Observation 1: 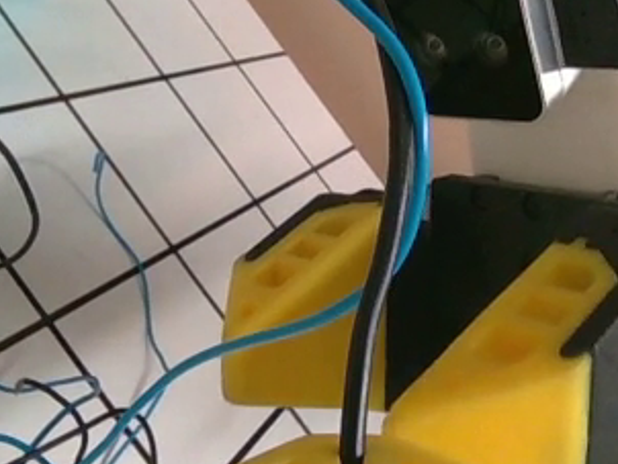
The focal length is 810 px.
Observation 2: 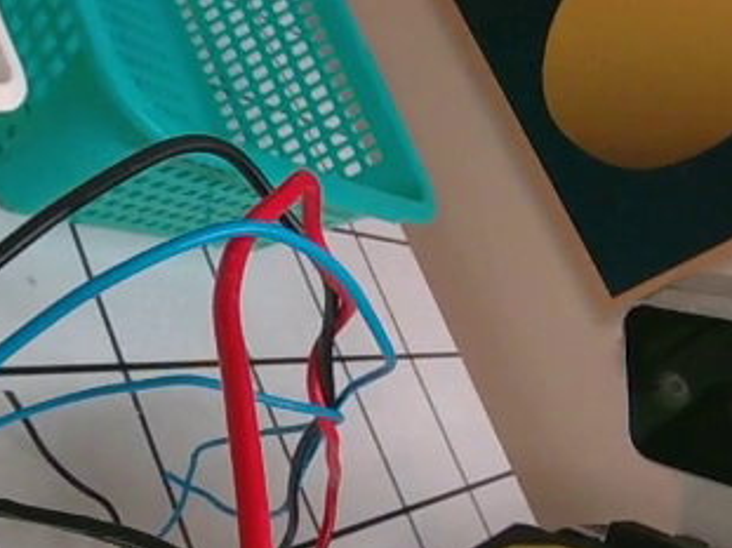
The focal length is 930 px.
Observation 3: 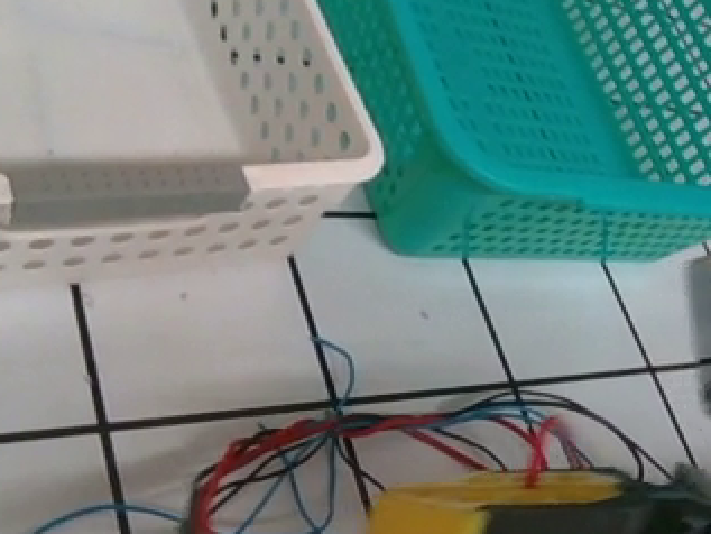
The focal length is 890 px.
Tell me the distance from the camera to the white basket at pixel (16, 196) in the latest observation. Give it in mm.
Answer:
274 mm
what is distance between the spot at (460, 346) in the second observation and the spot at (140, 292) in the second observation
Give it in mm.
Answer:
424 mm
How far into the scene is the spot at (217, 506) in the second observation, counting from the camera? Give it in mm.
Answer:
409 mm
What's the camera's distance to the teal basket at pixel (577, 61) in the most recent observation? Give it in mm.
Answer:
603 mm
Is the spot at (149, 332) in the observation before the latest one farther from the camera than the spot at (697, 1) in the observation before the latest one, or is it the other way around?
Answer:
the spot at (697, 1) in the observation before the latest one
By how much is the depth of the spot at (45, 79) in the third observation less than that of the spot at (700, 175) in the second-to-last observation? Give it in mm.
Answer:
339 mm
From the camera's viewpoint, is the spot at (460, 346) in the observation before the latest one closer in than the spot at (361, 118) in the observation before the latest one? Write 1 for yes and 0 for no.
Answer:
0
